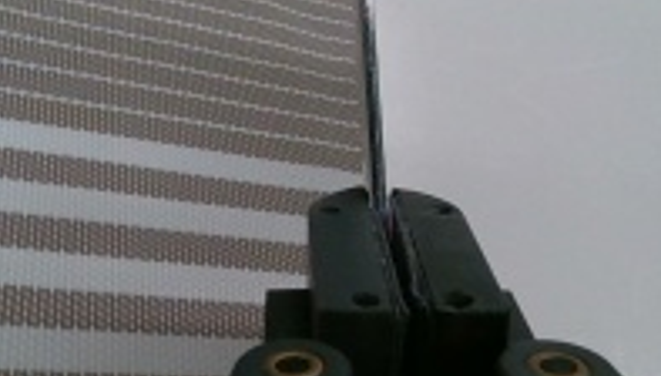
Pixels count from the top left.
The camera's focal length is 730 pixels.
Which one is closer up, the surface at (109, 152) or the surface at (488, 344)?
surface at (488, 344)
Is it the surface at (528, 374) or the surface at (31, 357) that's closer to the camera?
surface at (528, 374)
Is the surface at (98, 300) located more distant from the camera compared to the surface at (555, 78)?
yes
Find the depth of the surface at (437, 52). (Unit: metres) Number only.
0.15
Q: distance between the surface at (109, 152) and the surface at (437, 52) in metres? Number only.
0.11
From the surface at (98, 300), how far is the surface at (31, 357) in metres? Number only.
0.02
